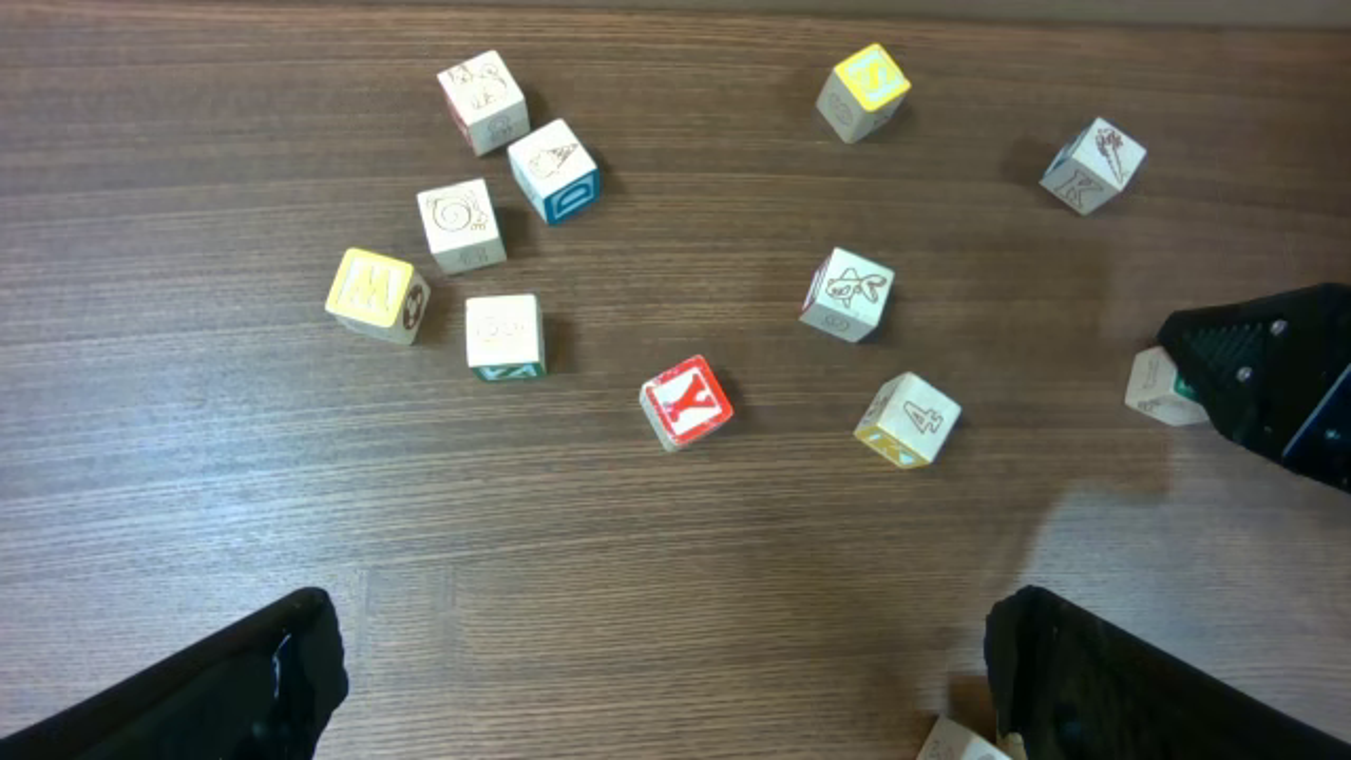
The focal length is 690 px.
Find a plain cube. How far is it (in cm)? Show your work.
Position in the image: (556, 169)
Edges: (533, 134), (579, 210)
Size in the image = sqrt((579 - 533)**2 + (210 - 134)**2) = 89 px
Real size ~ 4.0 cm
Depth = focal length * real size / size in the image = 690 * 4.0 / 89 = 31.0 cm
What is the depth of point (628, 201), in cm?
34.2
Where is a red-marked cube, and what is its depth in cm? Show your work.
Position in the image: (682, 397)
Edges: (651, 421), (718, 385)
Size in the image = sqrt((718 - 651)**2 + (421 - 385)**2) = 76 px
Real size ~ 3.2 cm
Depth = focal length * real size / size in the image = 690 * 3.2 / 76 = 29.1 cm
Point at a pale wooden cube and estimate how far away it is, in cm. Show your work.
Position in the image: (1094, 165)
Edges: (1064, 146), (1123, 189)
Size in the image = sqrt((1123 - 1064)**2 + (189 - 146)**2) = 73 px
Real size ~ 3.6 cm
Depth = focal length * real size / size in the image = 690 * 3.6 / 73 = 34.0 cm
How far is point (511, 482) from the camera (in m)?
0.31
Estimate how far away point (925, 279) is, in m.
0.35
